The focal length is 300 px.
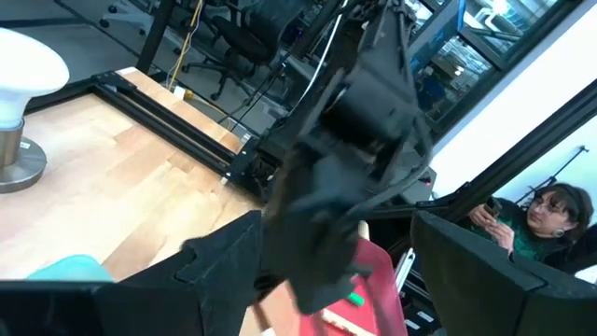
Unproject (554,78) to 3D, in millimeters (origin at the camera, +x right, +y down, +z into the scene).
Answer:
(2084, -758, 2460)

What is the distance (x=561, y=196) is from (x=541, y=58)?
202.3cm

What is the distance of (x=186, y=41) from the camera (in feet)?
6.644

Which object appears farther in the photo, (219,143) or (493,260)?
(219,143)

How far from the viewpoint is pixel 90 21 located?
222.3cm

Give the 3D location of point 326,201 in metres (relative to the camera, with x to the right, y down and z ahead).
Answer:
(0.017, 0.020, 0.203)

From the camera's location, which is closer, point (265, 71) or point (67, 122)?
point (67, 122)

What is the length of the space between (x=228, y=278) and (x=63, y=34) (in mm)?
2584

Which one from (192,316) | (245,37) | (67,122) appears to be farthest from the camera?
(245,37)

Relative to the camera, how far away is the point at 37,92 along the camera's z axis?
323 millimetres

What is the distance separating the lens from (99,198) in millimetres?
448

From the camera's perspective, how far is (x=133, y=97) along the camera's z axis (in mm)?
630

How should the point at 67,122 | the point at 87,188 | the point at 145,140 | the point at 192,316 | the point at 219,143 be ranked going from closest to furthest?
the point at 192,316, the point at 87,188, the point at 67,122, the point at 145,140, the point at 219,143

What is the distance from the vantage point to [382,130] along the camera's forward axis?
0.750 feet

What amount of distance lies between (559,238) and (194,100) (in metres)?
2.292

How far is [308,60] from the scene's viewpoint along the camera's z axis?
1.127 metres

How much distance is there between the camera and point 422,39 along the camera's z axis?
101.1 centimetres

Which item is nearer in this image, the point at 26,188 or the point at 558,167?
the point at 26,188

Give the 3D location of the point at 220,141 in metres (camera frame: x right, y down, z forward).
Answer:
(-0.192, -0.070, 0.720)

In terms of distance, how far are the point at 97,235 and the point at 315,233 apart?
13.99 inches

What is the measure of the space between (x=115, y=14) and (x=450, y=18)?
8.492ft

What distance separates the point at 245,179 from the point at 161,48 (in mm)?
2400

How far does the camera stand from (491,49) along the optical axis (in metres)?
2.742
